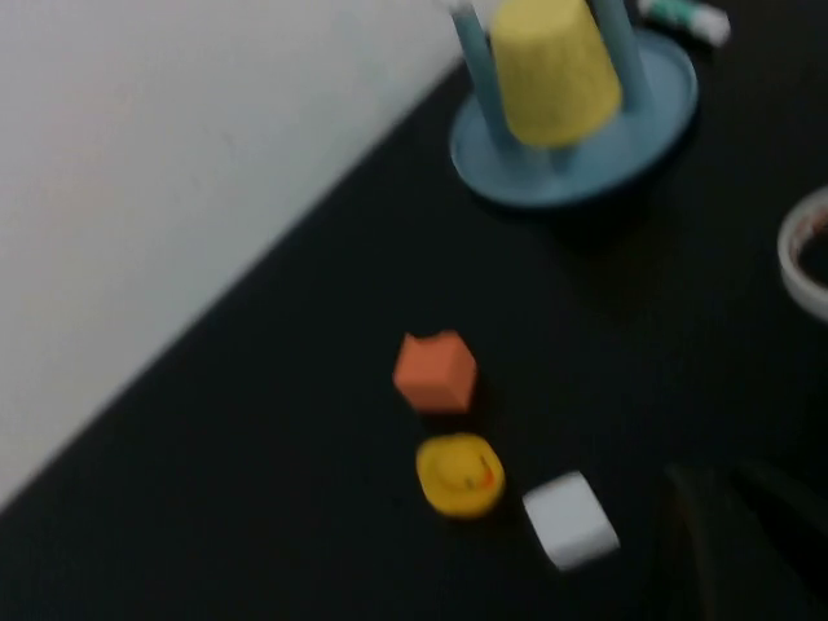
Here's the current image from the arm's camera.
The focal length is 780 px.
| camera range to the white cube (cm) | 41.1 |
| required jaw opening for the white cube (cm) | 3.7 |
